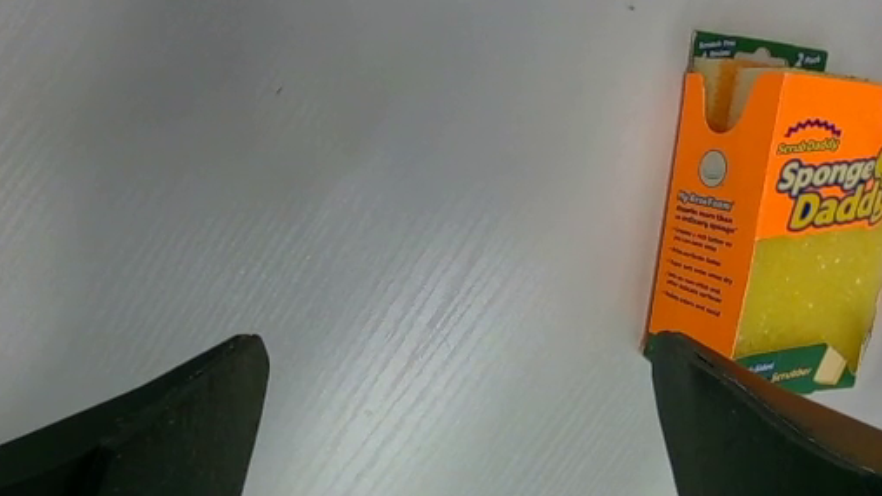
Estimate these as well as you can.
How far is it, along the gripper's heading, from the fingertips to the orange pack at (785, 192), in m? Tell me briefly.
That'd be 0.086 m.
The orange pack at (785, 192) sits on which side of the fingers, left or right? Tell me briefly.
I'm going with right.
